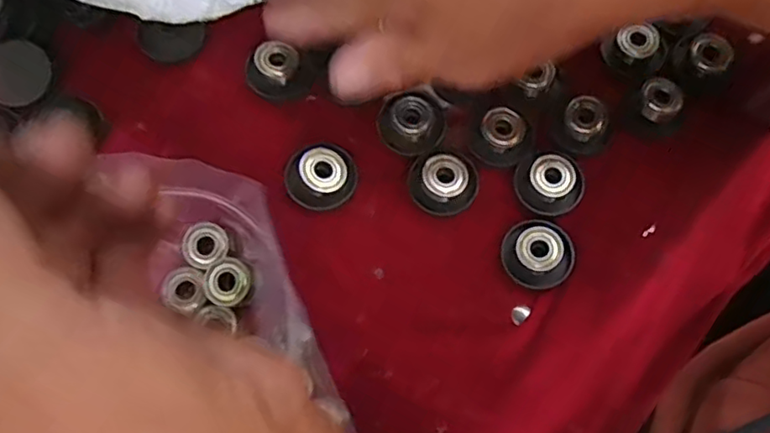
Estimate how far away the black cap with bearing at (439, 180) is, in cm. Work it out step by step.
Opposite edges: (408, 184), (478, 184)
Real span ~ 3.3 cm
Span in the image = 478 - 408 = 70 px
Focal length ~ 600 px
Distance = focal length * real span / span in the image = 600 * 3.3 / 70 = 28.3 cm
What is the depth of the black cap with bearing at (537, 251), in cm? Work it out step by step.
Opposite edges: (499, 255), (575, 255)
Real span ~ 3.5 cm
Span in the image = 575 - 499 = 76 px
Distance = focal length * real span / span in the image = 600 * 3.5 / 76 = 27.6 cm
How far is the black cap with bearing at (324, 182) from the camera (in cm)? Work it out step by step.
Opposite edges: (284, 178), (357, 178)
Real span ~ 3.4 cm
Span in the image = 357 - 284 = 73 px
Distance = focal length * real span / span in the image = 600 * 3.4 / 73 = 27.9 cm
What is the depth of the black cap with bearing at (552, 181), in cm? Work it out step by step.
Opposite edges: (513, 185), (584, 185)
Real span ~ 3.3 cm
Span in the image = 584 - 513 = 71 px
Distance = focal length * real span / span in the image = 600 * 3.3 / 71 = 27.9 cm
